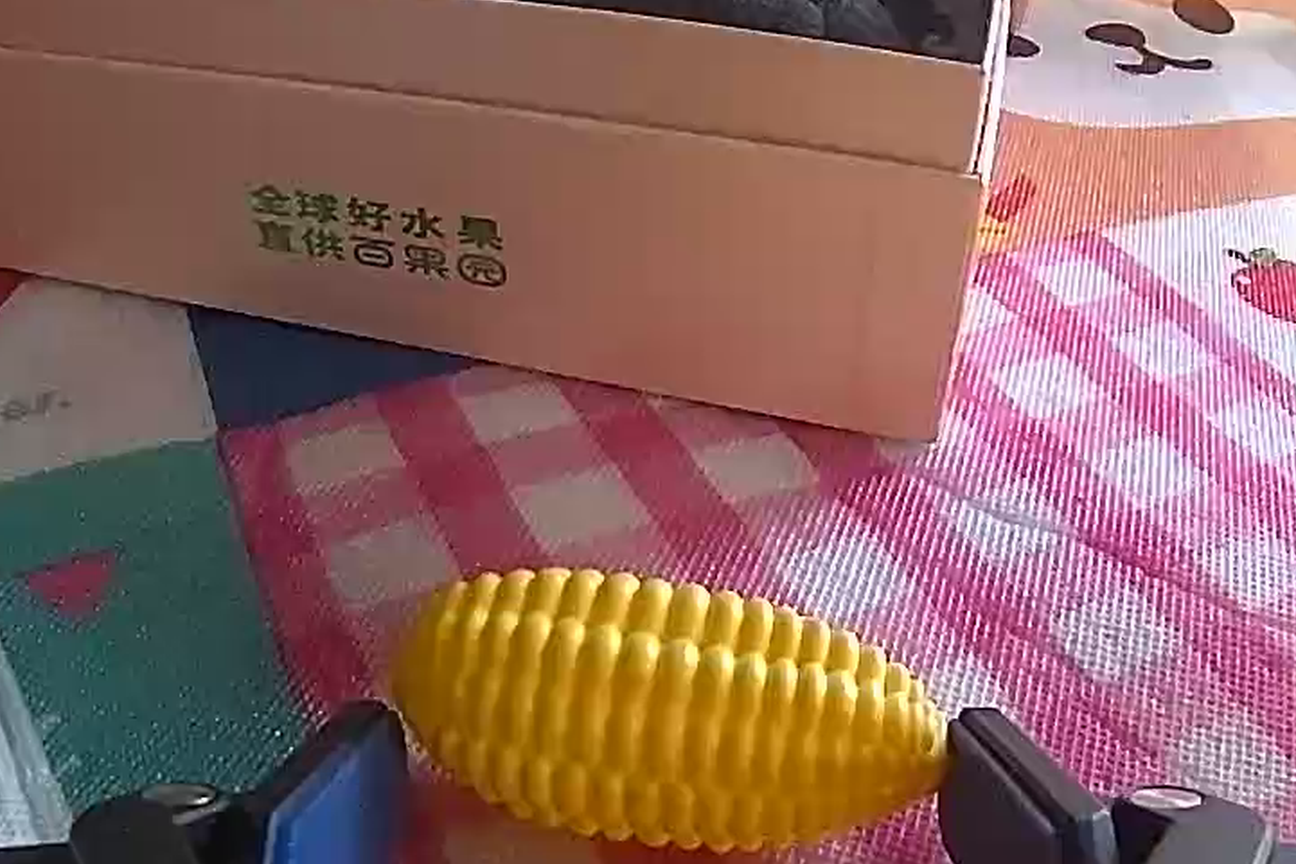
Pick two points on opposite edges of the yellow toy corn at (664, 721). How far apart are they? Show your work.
Actual size ≈ 2.8 cm
Edges: (644, 844), (688, 584)
Size in the image = √((688 - 644)² + (844 - 584)²) = 264 px
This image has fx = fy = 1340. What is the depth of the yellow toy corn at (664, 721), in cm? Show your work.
Distance = focal length × actual size / size in the image = 1340 × 2.8 / 264 = 14.2 cm
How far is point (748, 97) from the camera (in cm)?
19.8
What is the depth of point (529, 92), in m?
0.206
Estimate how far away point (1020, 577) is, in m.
0.199
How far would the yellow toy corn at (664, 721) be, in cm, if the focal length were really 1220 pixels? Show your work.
Distance = focal length × actual size / size in the image = 1220 × 2.8 / 264 = 12.9 cm
